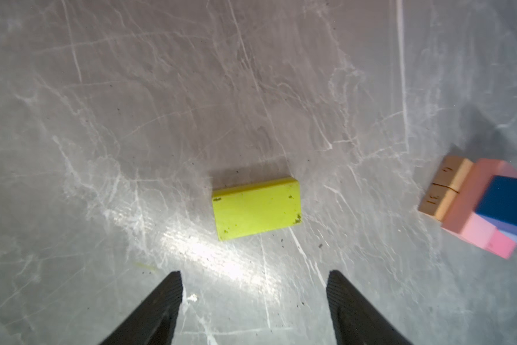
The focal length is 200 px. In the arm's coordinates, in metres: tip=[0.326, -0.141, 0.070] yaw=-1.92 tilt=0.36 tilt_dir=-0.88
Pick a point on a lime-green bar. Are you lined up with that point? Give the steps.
Lime-green bar: at (257, 209)
Spot straight below the gripper: (242, 239)
Offset right in the image: about 0.010 m
Offset up in the image: about 0.021 m
Image right, in the arm's axes = (cos(yaw), sin(yaw)) = (cos(-1.92), sin(-1.92)) = (-0.342, -0.940)
Image up, in the arm's axes = (-sin(yaw), cos(yaw)) = (0.940, -0.342)
Move = offset right * image right + offset up * image up = 0.010 * (-0.342, -0.940) + 0.021 * (0.940, -0.342) = (0.016, -0.017) m
Goal = tip + move = (0.326, -0.141) + (0.016, -0.017) = (0.342, -0.158) m
Length of the move = sqrt(0.016^2 + (-0.017)^2) = 0.023 m
Lined up (within 0.02 m)? 0.023 >= 0.02, so no
